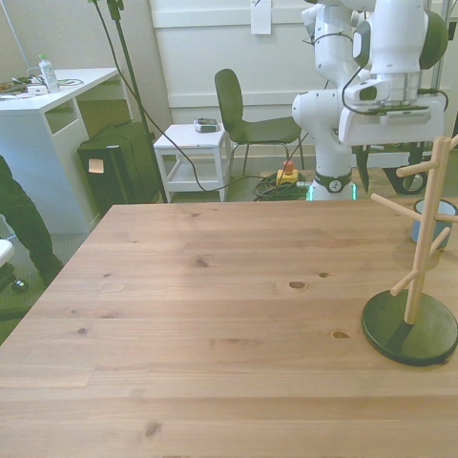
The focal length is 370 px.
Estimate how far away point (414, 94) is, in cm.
65.9
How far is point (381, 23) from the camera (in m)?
0.624
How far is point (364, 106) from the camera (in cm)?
66.9
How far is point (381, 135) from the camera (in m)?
0.702
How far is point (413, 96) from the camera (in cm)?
65.9
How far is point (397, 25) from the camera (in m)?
0.608
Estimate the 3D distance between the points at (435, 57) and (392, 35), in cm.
14.9
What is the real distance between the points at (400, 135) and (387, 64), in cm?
13.1
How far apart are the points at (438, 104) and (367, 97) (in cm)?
14.1
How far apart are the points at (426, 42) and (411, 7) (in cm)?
11.7
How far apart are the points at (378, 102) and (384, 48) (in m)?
0.088
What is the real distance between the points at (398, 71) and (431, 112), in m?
0.112
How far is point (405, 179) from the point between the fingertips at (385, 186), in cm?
4.1
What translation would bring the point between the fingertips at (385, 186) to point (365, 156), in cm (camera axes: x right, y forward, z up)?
-5.1, -4.0, 5.3
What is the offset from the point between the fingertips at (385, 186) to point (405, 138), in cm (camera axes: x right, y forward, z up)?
2.0, -5.6, 8.5
